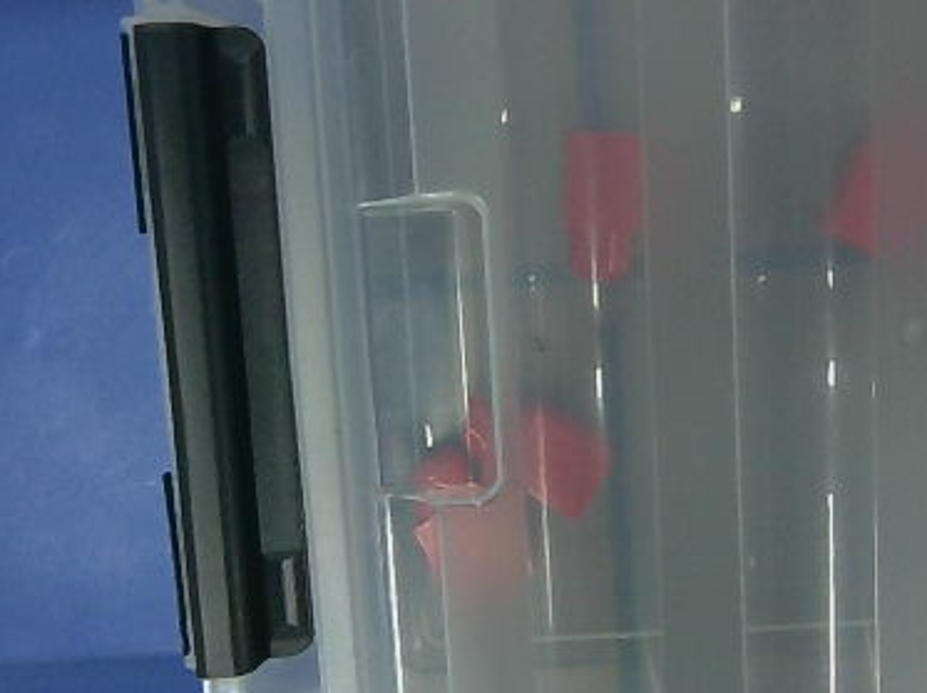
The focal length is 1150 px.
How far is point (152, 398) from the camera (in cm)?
47.9
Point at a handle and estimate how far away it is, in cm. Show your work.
Pixel: (195, 78)
Edge pixels: (191, 22), (254, 667)
Size in the image = √((254 − 191)² + (667 − 22)²) = 648 px
True size ≈ 17.3 cm
Depth = focal length × true size / size in the image = 1150 × 17.3 / 648 = 30.7 cm
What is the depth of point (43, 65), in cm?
45.8
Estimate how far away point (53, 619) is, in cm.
49.4
